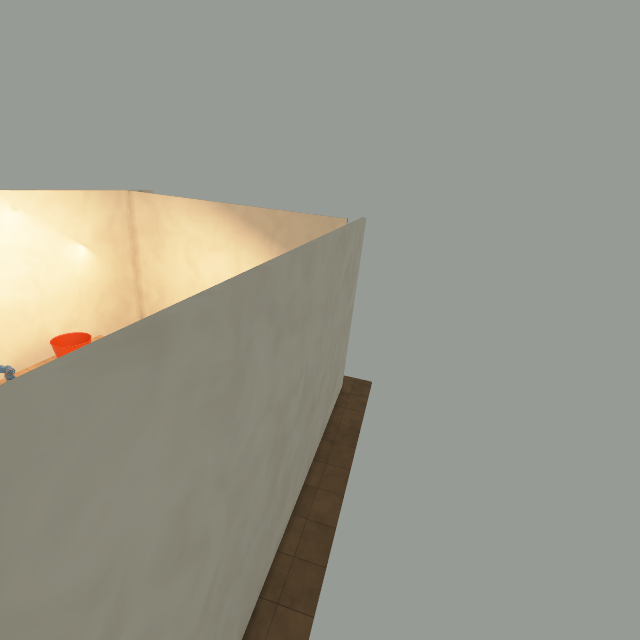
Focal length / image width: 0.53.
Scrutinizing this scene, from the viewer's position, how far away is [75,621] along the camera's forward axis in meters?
0.760

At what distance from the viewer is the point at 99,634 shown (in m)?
0.847

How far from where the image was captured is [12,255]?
321.3 cm

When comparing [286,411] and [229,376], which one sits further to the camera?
[286,411]

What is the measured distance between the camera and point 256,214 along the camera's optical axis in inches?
158.33

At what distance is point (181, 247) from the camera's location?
442.5 cm

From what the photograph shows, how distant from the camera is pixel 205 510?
130.3 cm

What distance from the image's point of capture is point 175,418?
991 mm

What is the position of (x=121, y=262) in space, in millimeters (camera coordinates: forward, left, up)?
(4461, 2543, 737)

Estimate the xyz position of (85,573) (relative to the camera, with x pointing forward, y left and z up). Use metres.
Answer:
(0.762, 0.513, -0.555)

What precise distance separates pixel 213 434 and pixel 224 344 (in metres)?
0.334

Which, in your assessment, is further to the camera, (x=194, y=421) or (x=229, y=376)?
(x=229, y=376)

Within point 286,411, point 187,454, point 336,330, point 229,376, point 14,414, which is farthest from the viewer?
point 336,330

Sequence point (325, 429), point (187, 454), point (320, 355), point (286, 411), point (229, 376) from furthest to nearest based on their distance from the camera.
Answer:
point (325, 429), point (320, 355), point (286, 411), point (229, 376), point (187, 454)

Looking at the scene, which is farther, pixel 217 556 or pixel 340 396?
pixel 340 396

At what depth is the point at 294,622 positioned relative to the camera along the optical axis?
90.35 inches

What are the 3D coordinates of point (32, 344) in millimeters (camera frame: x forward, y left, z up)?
(3548, 2930, -250)

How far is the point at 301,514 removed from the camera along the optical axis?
9.964ft

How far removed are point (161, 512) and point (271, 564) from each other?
205.9 centimetres

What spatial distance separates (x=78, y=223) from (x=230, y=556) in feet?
12.303

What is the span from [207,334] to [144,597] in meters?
0.780

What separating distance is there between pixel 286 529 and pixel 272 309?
2210mm

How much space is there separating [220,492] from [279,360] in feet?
2.232
